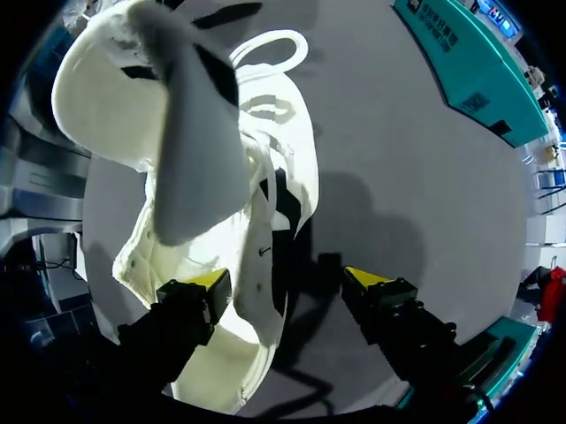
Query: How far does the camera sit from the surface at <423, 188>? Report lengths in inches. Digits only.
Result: 6.6
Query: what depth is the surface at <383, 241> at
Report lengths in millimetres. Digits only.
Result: 165
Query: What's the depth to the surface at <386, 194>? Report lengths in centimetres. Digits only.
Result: 16.9
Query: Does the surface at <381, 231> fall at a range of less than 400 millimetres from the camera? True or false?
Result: true
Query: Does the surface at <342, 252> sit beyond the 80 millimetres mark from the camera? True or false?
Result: true
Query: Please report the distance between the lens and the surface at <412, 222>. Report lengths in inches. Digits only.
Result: 6.5
